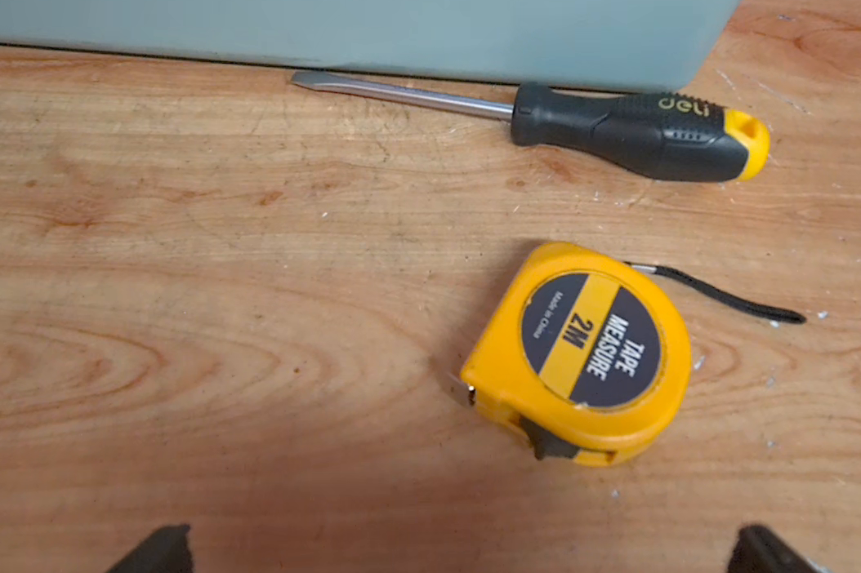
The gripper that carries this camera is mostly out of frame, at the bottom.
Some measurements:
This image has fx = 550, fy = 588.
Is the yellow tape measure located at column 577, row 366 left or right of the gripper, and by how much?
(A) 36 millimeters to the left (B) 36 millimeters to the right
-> B
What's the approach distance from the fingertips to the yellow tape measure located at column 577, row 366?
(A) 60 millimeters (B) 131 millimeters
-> A
